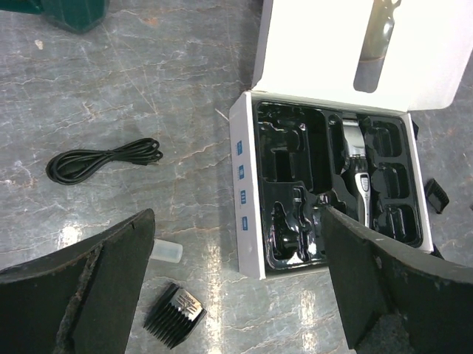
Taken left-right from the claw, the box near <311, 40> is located 8.3 centimetres right.
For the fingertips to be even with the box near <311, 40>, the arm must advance 24.7 centimetres.
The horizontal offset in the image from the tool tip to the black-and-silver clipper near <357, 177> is 15.6 centimetres right.
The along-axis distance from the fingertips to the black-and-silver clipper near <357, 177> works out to 16.3 centimetres.
